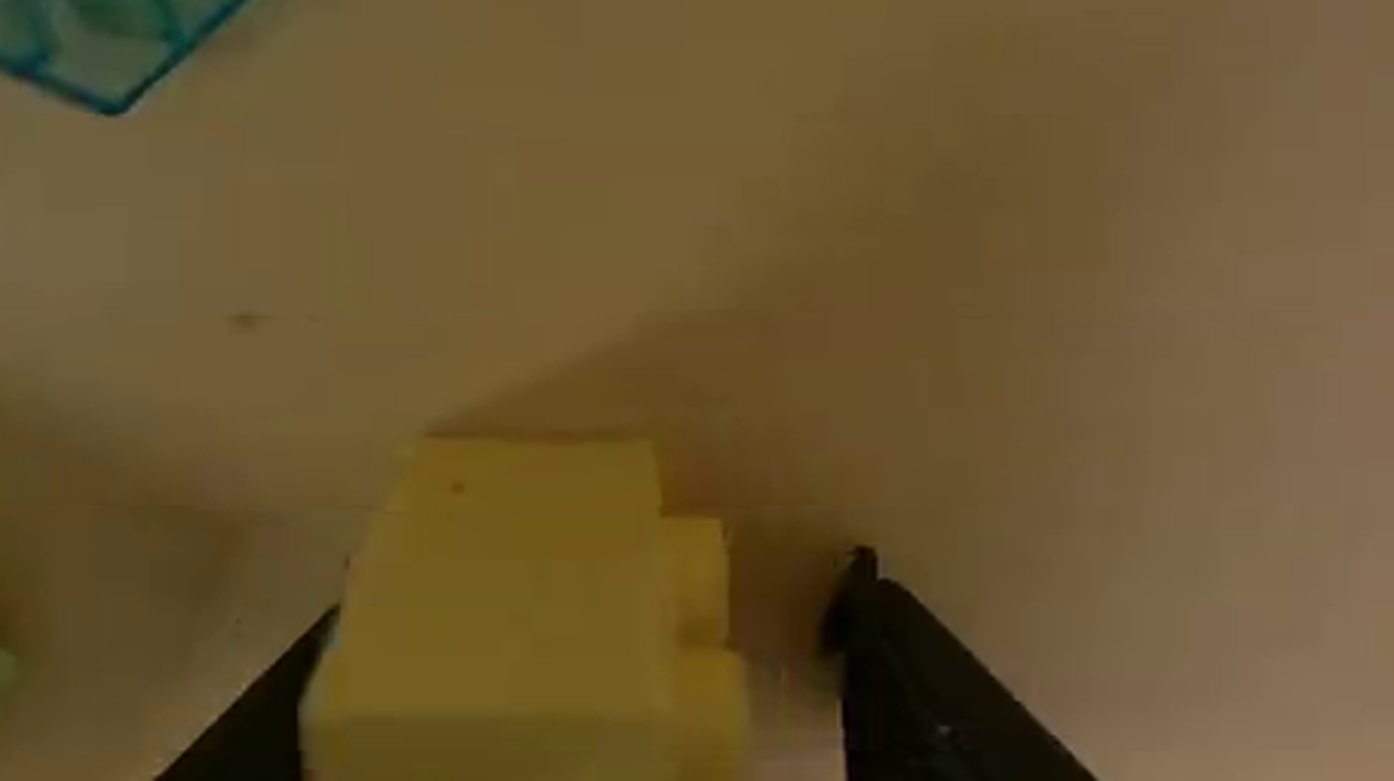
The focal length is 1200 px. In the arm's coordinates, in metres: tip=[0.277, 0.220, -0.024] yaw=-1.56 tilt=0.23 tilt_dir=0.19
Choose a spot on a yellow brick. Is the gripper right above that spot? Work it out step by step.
Yellow brick: pixel (497, 687)
Spot straight below the gripper: (618, 633)
Gap right in the picture ≈ -0.005 m
Gap up in the picture ≈ 0.017 m, after correcting for the viewing angle (in raw pixels, the point is below the landing spot)
Picture right, in the arm's axes = (cos(yaw), sin(yaw)) = (cos(-1.56), sin(-1.56)) = (0.011, -1.000)
Picture up, in the arm's axes = (-sin(yaw), cos(yaw)) = (1.000, 0.011)
Move = gap right × picture right + gap up × picture up = -0.005 × (0.011, -1.000) + 0.017 × (1.000, 0.011) = (0.017, 0.005) m
Goal = tip + move = (0.277, 0.220) + (0.017, 0.005) = (0.294, 0.225) m
Length of the move = √(0.017² + 0.005²) = 0.018 m
Lined up (within 0.02 m)? 0.018 < 0.02, so yes
